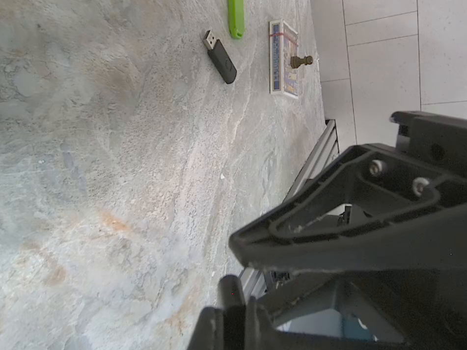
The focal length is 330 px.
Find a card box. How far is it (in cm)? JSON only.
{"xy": [282, 58], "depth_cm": 41.0}
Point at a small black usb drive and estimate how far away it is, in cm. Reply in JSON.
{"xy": [233, 333], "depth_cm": 8.8}
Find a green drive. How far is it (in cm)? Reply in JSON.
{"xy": [235, 15], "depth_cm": 32.9}
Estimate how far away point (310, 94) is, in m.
0.566
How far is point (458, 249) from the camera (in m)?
0.104
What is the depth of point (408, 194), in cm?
12.8
